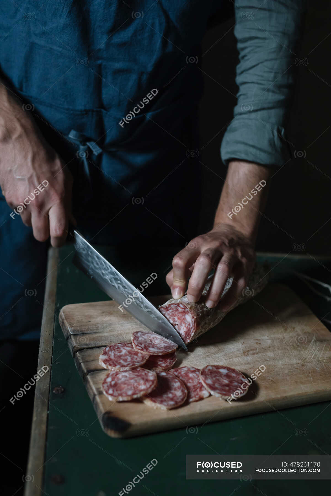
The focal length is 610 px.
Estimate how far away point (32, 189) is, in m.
0.821
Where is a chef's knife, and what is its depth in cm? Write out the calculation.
Location: (122, 290)
Edges: (73, 232), (186, 350)
Size in pixels = √((186 − 73)² + (350 − 232)²) = 163 px
Physical size ≈ 21.5 cm
Depth = focal length × physical size / size in pixels = 610 × 21.5 / 163 = 80.5 cm
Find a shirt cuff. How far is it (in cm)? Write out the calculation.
Location: (255, 142)
Edges: (223, 137), (288, 148)
Size in pixels = √((288 − 223)² + (148 − 137)²) = 66 px
Physical size ≈ 9.7 cm
Depth = focal length × physical size / size in pixels = 610 × 9.7 / 66 = 89.7 cm
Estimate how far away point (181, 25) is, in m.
0.856
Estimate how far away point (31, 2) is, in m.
0.799
